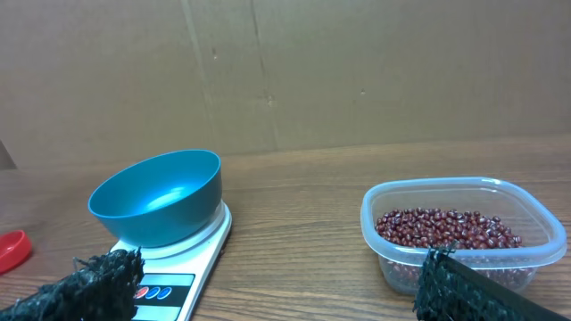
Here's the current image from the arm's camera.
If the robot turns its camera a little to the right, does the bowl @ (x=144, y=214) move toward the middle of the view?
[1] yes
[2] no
2
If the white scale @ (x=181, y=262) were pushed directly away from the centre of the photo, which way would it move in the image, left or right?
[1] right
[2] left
2
